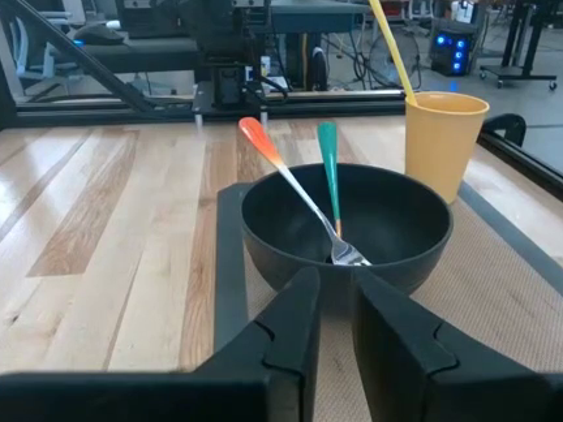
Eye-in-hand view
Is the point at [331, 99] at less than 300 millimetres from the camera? No.
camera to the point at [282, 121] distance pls 699 millimetres.
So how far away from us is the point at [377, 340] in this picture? 81 millimetres.
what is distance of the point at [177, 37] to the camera 1064 millimetres.
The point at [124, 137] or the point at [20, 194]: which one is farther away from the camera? The point at [124, 137].
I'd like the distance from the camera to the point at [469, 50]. 4555 millimetres.
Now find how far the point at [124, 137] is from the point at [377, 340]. 620 millimetres.
